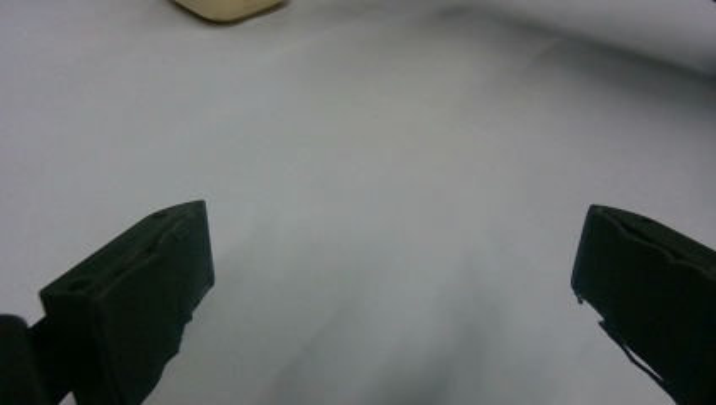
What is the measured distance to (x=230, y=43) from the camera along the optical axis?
0.826 feet

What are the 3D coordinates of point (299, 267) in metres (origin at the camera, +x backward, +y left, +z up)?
(-0.150, 0.024, -0.026)

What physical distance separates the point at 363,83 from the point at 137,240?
0.192 m

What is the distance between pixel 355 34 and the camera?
274 mm

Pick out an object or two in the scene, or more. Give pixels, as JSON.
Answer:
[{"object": "cup", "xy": [227, 7]}]

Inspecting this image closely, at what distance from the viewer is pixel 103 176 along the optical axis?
0.170 meters

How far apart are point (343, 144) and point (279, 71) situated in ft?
0.254

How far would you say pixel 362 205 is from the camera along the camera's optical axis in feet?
0.569

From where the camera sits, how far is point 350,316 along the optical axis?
139mm

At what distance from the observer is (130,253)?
0.065m

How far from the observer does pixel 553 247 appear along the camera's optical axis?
16.8 centimetres

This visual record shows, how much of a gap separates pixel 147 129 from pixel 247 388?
0.471 feet

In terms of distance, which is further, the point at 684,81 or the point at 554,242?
the point at 684,81

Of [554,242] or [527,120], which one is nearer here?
[554,242]

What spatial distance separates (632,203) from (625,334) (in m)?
0.148

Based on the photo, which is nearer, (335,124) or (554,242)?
(554,242)

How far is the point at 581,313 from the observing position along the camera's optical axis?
14.9 cm

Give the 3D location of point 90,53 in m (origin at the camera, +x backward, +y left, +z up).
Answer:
(-0.229, 0.169, 0.095)
